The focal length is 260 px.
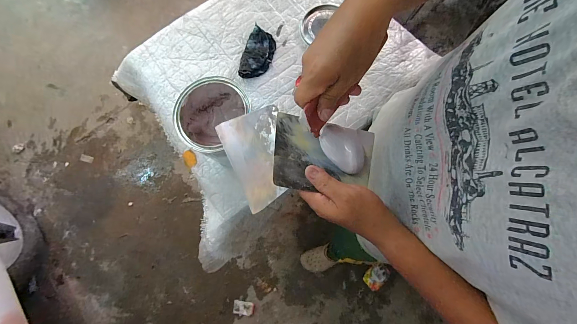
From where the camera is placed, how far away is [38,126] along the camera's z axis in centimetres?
164.7

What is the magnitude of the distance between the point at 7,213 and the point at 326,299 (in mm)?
1731

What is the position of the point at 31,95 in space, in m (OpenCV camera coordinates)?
(-1.646, -0.427, 1.695)

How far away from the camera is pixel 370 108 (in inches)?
29.11

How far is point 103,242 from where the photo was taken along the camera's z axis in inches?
58.17

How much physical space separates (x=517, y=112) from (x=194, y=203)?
4.839ft

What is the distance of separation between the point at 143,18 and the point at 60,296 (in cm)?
172.8

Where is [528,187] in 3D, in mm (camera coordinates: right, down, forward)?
(191, 21, 211)

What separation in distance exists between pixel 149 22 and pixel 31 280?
1.651 metres

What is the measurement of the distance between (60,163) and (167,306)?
3.454 ft

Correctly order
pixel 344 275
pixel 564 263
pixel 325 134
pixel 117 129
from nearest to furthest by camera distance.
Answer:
pixel 564 263, pixel 325 134, pixel 344 275, pixel 117 129

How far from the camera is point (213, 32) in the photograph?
812 millimetres

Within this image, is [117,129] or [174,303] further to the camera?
[117,129]

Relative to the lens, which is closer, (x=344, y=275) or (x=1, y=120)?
(x=344, y=275)

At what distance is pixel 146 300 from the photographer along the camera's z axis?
141.2cm

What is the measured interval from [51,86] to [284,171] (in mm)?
2091

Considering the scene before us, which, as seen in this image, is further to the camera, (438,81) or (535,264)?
(438,81)

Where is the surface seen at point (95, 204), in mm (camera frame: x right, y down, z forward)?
(-1107, 242, 1523)

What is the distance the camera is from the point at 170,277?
1.433 m

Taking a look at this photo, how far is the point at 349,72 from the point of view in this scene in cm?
29.2

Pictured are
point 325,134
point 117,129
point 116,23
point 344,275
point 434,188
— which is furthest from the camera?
point 116,23

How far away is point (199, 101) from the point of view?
63.2 centimetres

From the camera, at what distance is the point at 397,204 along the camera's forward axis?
0.367 m
